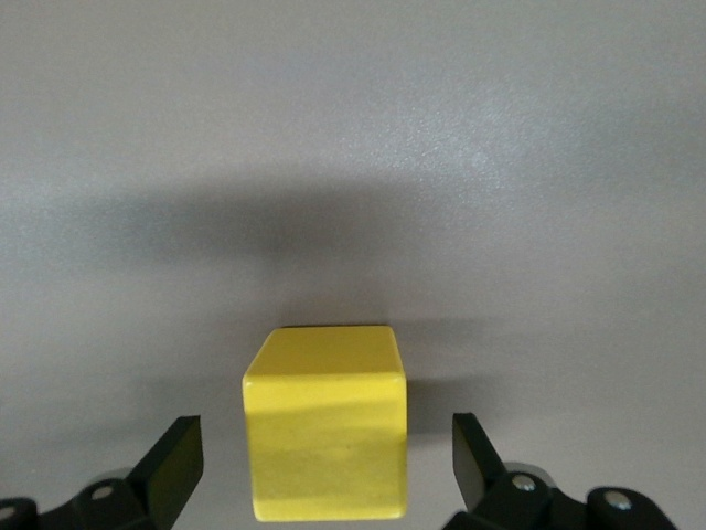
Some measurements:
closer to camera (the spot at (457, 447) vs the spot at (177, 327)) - the spot at (457, 447)
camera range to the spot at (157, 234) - 162 mm
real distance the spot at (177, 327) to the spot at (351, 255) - 75 mm
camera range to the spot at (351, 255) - 163 mm
